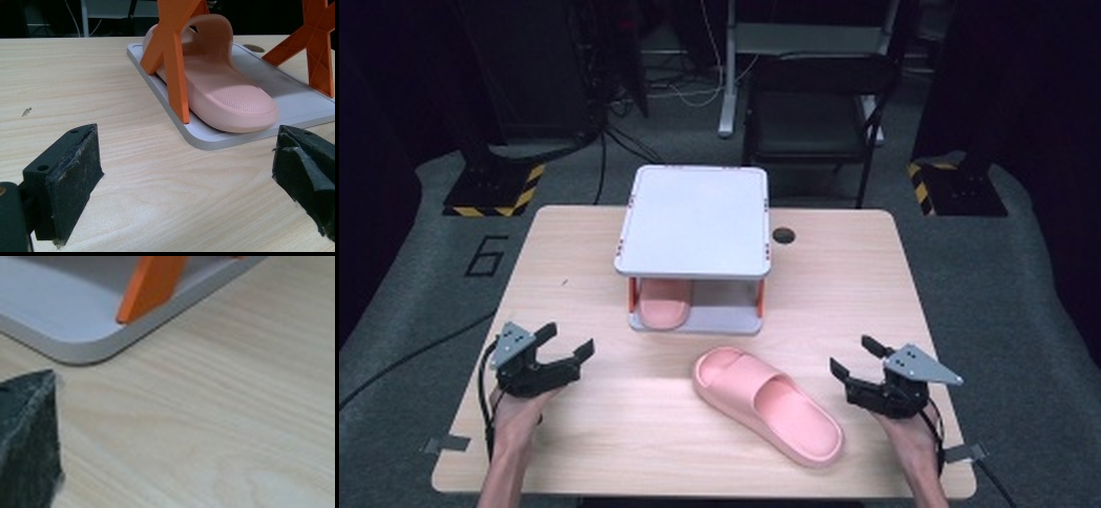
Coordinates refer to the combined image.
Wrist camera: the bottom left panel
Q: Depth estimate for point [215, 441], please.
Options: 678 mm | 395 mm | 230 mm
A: 230 mm
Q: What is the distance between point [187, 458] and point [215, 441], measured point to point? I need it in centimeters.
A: 1.6 cm
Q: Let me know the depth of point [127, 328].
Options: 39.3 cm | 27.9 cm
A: 27.9 cm
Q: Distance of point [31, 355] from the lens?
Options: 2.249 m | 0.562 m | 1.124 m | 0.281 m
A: 0.281 m
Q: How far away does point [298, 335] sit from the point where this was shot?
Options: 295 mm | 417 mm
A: 295 mm
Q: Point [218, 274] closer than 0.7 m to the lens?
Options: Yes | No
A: Yes
